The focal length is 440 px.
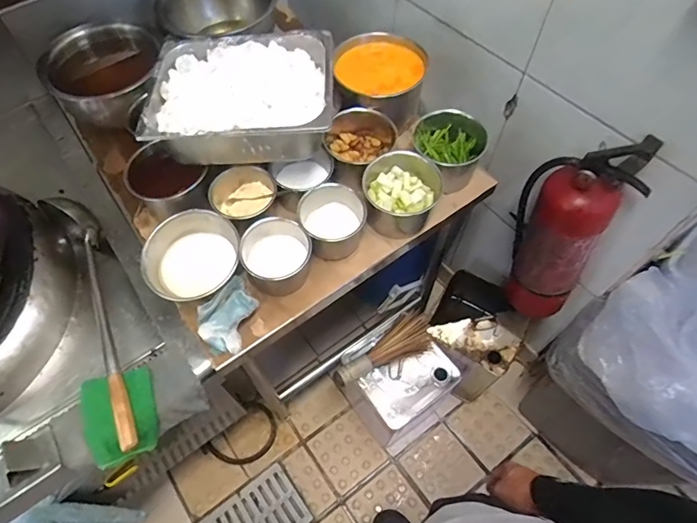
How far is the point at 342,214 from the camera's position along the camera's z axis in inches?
32.79

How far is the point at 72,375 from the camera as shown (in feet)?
2.61

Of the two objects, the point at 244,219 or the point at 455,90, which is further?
the point at 455,90

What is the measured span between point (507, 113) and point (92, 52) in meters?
0.91

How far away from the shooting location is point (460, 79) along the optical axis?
41.03 inches

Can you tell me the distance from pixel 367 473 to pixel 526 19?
1.23 metres

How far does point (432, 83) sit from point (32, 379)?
107.4cm

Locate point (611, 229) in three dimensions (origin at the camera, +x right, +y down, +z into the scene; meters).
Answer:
(0.491, -0.060, 0.878)

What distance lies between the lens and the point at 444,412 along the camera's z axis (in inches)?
55.48

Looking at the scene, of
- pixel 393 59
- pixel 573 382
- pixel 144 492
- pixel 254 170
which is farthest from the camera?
pixel 144 492

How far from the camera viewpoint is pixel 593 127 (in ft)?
2.78

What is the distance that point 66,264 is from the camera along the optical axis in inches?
34.40

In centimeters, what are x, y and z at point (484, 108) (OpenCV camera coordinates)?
(30.9, -35.1, 105.0)

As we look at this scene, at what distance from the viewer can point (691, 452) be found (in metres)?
0.87

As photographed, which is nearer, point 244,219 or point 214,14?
point 244,219

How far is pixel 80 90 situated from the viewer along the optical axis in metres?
0.94

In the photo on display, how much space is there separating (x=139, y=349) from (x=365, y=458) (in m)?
0.83

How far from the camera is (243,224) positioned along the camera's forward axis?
2.550 ft

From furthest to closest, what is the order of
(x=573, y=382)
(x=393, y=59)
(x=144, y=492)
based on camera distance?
(x=144, y=492), (x=573, y=382), (x=393, y=59)

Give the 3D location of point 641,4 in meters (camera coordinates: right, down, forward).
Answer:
(0.362, -0.320, 0.584)

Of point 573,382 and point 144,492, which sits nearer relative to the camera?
point 573,382

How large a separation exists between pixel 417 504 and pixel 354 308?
0.62 meters

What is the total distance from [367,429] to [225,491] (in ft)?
1.55
